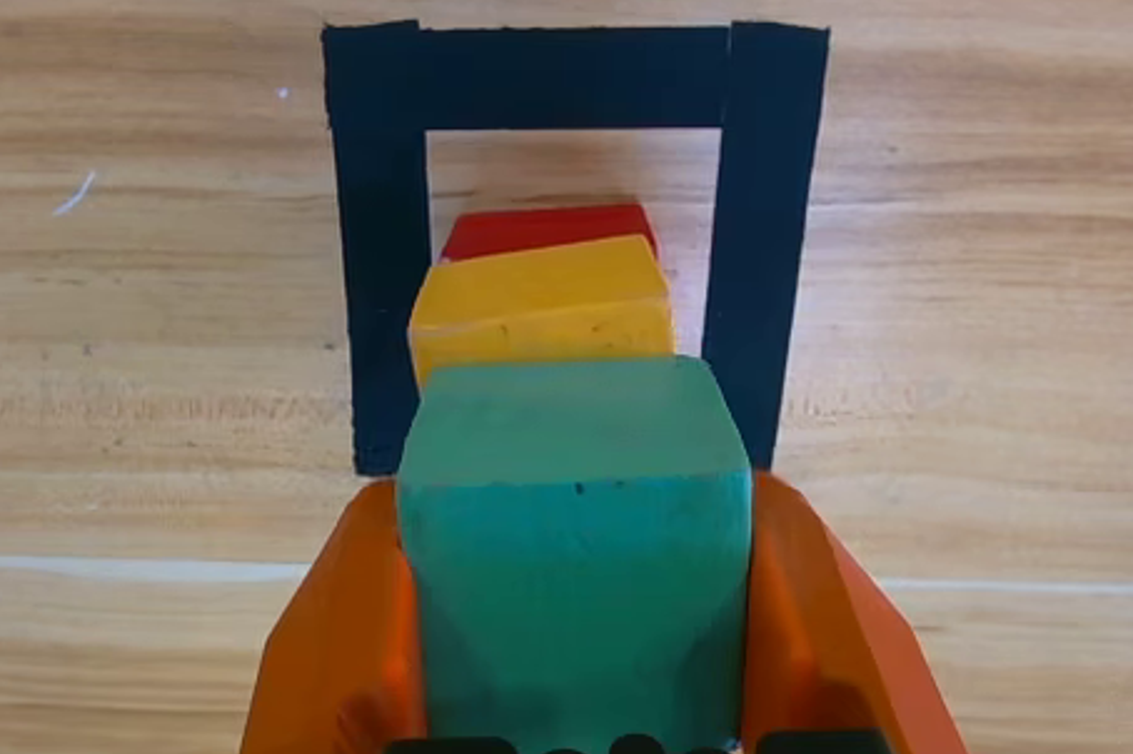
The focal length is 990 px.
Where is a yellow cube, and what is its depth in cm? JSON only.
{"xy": [542, 310], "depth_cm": 14.7}
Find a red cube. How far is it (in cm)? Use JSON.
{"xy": [547, 230], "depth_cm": 18.8}
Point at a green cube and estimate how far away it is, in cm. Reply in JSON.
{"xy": [575, 560], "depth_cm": 11.8}
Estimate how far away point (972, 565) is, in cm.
24.8
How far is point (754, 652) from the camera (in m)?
0.119
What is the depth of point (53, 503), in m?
0.254
